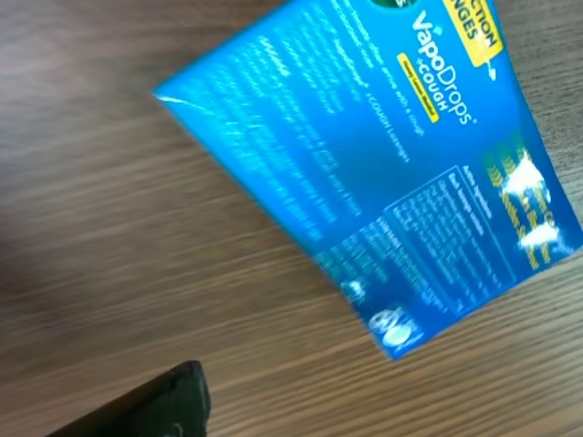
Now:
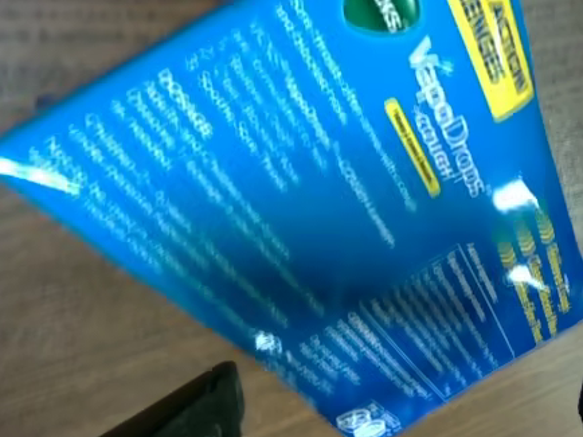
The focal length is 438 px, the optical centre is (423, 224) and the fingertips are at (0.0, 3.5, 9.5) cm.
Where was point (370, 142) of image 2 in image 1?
[389, 83]
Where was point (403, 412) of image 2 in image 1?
[425, 321]
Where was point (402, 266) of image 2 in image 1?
[415, 180]
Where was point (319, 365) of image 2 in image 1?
[357, 261]
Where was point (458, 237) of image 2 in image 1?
[456, 158]
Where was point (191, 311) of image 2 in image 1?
[269, 209]
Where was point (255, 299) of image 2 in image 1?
[314, 199]
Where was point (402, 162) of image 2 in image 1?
[410, 96]
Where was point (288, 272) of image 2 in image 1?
[336, 179]
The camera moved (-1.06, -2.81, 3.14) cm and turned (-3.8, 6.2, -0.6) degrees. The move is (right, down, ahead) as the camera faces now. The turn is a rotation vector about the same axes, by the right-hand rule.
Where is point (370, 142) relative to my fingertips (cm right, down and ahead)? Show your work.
In image 1: (389, 83)
Lens distortion: small
With the camera's turn undone = (389, 83) rotated by (3.8, -6.2, 0.6) degrees = (341, 47)
Parallax in y = 47 - 142 = -95 px
Pixels from centre = 47 - 224 = -177 px
Depth = (focal length · move down - pixels from centre · move ahead) / parallax = (438 · (-2.81) - (-177) · 3.14) / (-95) = (-1230.78 - (-555.78)) / (-95) = -675 / (-95) = 7.1 cm
Right of the camera = (x - centre x) · depth / focal length = (370 - 423) · 7.1 / 438 = -0.9 cm
Down from the camera = (y - centre y) · depth / focal length = (142 - 224) · 7.1 / 438 = -1.3 cm
From the fingertips = (right, down, depth) - fingertips = (-0.9, -1.3, 7.1) - (0.0, 3.5, 9.5) = (-0.9, -4.8, -2.4) cm
Is that point where the fingertips would close? no
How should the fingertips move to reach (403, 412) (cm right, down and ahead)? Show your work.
In image 1: (425, 321)
Lens distortion: small
With the camera's turn undone = (425, 321) rotated by (3.8, -6.2, 0.6) degrees = (377, 291)
Parallax in y = 291 - 412 = -121 px
Pixels from centre = 291 - 224 = 67 px
Depth = (focal length · move down - pixels from centre · move ahead) / parallax = (438 · (-2.81) - 67 · 3.14) / (-121) = (-1230.78 - 210.38) / (-121) = -1441.16 / (-121) = 11.9 cm
Right of the camera = (x - centre x) · depth / focal length = (403 - 423) · 11.9 / 438 = -0.5 cm
Down from the camera = (y - centre y) · depth / focal length = (412 - 224) · 11.9 / 438 = 5.1 cm
From the fingertips = (right, down, depth) - fingertips = (-0.5, 5.1, 11.9) - (0.0, 3.5, 9.5) = (-0.5, 1.6, 2.4) cm
Is that point where the fingertips would close? no
